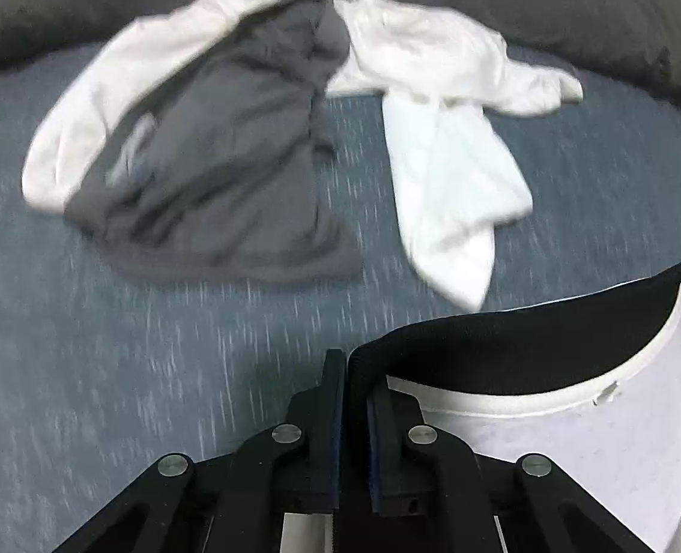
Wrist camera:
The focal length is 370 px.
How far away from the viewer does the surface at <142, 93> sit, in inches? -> 8.4
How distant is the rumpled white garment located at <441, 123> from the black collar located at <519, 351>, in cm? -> 19.6
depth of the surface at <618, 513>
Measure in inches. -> 4.7
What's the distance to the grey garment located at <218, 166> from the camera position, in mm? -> 188
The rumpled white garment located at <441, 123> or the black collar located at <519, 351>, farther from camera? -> rumpled white garment
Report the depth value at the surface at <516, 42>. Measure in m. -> 0.366
